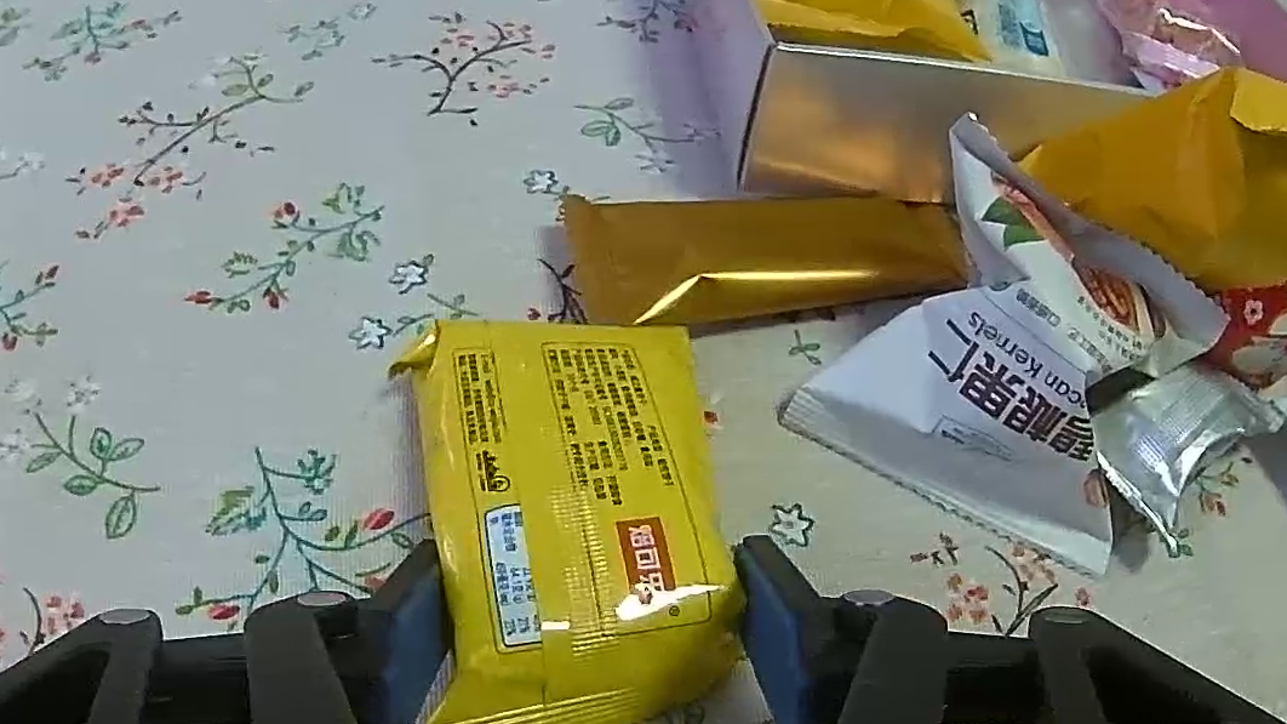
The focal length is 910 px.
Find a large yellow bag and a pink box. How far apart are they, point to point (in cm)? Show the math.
Large yellow bag: pixel (589, 568), depth ≈ 13.5 cm
Pink box: pixel (812, 119), depth ≈ 21.1 cm
Offset in the image plane ≈ 10.3 cm
Depth offset = 21.1 - 13.5 = 7.6 cm
Total distance = √(offset in the image plane² + depth offset²) = √(10.3² + 7.6²) = 12.8 cm
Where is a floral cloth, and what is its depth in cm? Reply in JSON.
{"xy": [91, 311], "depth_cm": 19.7}
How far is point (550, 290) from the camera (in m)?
0.212
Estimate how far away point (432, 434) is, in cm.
15.0
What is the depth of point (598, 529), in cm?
14.0
